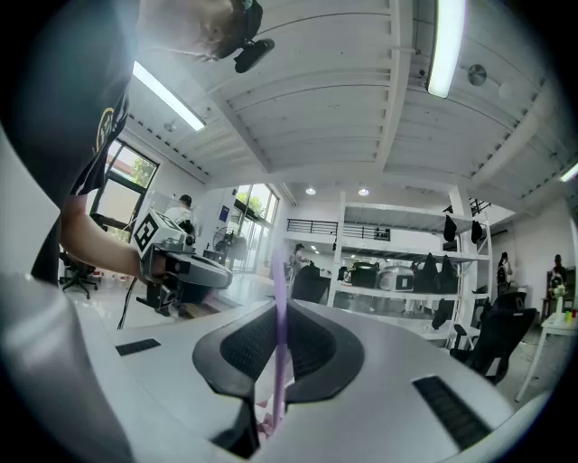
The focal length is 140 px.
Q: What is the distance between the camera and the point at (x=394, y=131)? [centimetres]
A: 109.9 cm
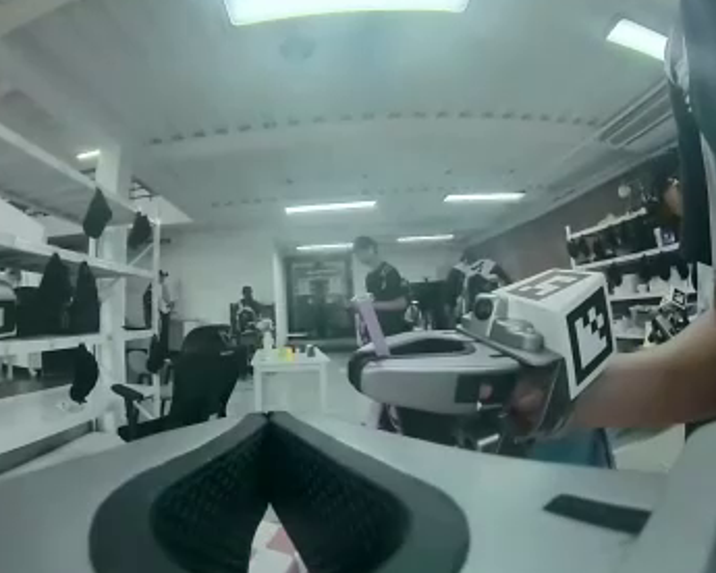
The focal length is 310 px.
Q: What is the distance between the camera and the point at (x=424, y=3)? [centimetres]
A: 124.8 cm
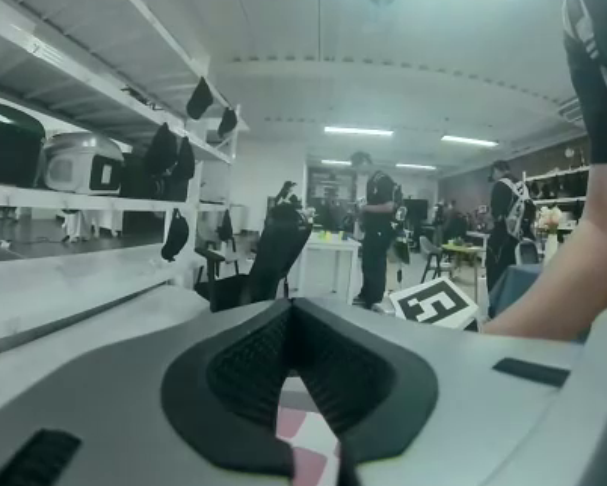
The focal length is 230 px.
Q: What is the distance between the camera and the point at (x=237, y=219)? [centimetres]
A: 519.5 cm
